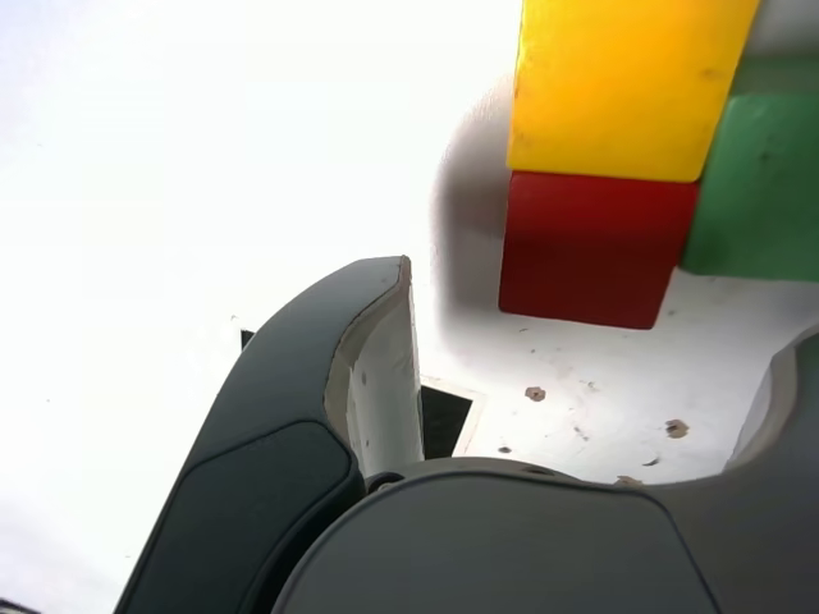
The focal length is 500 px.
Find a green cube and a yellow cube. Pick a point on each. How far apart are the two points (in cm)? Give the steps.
Green cube: pixel (755, 229), depth ≈ 10.8 cm
Yellow cube: pixel (623, 79), depth ≈ 9.6 cm
Offset in the image plane ≈ 4.3 cm
Depth offset = 10.8 - 9.6 = 1.2 cm
Straight-line distance = √(offset in the image plane² + depth offset²) = √(4.3² + 1.2²) = 4.5 cm
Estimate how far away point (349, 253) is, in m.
0.19
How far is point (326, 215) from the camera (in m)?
0.18
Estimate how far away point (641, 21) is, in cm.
9.1
